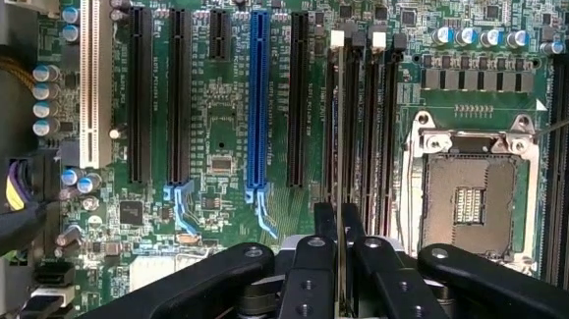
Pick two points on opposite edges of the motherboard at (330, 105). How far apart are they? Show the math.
True size ≈ 27.1 cm
Edge pixels: (46, 119), (554, 95)
Size in the image = √((554 - 46)² + (119 - 95)²) = 509 px
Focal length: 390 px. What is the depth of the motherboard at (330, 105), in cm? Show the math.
Distance = focal length × true size / size in the image = 390 × 27.1 / 509 = 20.8 cm
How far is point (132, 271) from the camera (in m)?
0.202
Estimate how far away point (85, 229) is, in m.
0.205
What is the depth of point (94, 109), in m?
0.188
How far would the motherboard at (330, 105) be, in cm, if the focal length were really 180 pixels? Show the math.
Distance = focal length × true size / size in the image = 180 × 27.1 / 509 = 9.6 cm
